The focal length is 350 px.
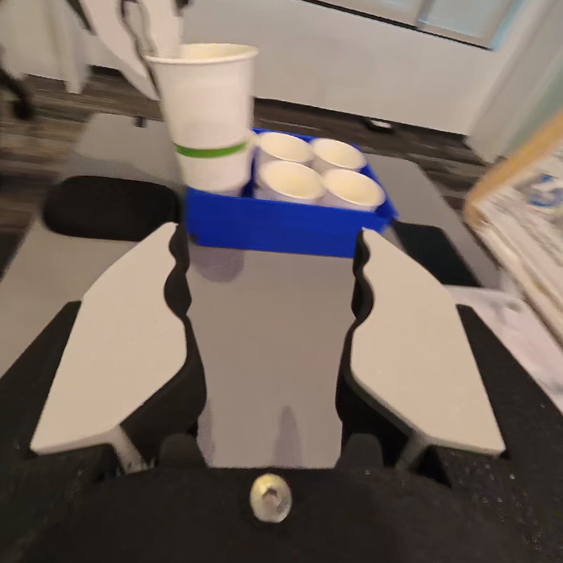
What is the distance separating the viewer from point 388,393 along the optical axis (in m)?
0.07

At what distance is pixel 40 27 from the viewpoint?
207.8 cm

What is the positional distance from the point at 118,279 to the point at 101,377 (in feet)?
0.11

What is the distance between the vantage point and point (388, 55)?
271.0 centimetres

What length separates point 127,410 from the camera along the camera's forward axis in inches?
2.54

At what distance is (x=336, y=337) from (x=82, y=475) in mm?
417

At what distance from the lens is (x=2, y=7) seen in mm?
1979

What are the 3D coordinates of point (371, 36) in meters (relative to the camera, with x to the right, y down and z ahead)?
(0.702, -1.910, 2.588)

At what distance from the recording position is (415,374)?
7.4cm

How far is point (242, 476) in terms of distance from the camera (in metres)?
0.05

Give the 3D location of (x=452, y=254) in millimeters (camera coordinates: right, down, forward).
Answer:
(314, -52, 647)

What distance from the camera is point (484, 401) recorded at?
0.07 meters

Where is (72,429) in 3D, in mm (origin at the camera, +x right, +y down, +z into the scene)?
(-36, 25, 61)

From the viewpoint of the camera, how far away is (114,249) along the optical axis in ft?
1.53
